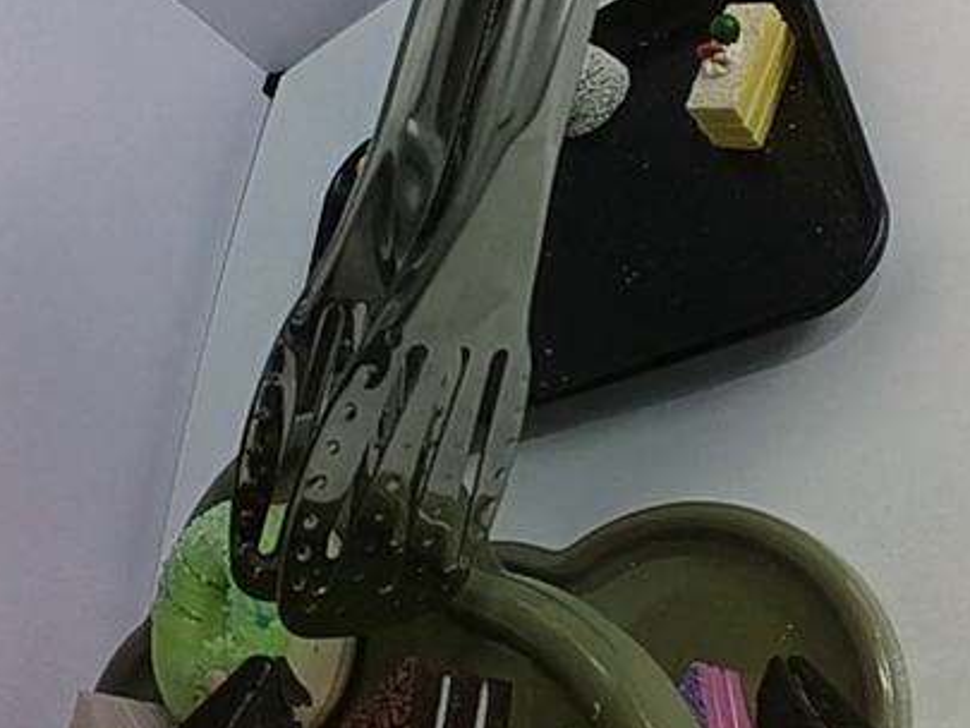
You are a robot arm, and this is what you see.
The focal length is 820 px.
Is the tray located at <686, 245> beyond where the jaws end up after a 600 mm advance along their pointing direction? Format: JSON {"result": false}
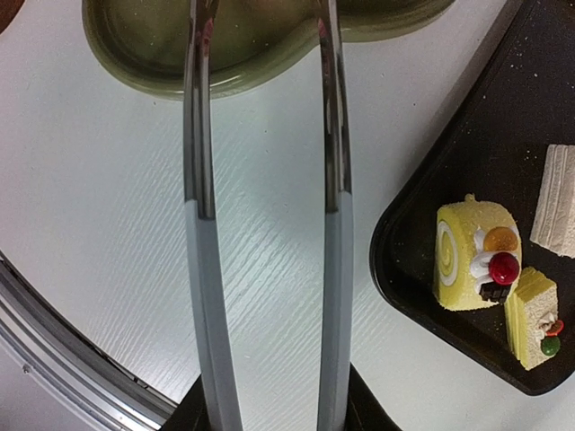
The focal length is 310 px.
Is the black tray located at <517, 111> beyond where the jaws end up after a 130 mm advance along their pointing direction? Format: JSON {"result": false}
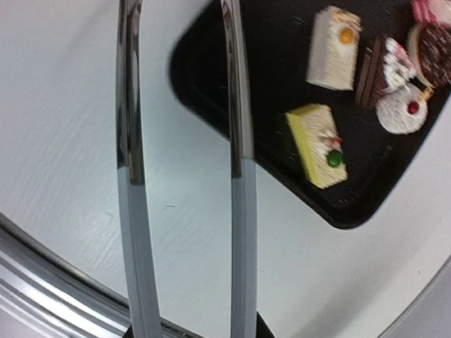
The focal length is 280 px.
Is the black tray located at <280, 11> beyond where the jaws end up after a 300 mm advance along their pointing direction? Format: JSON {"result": false}
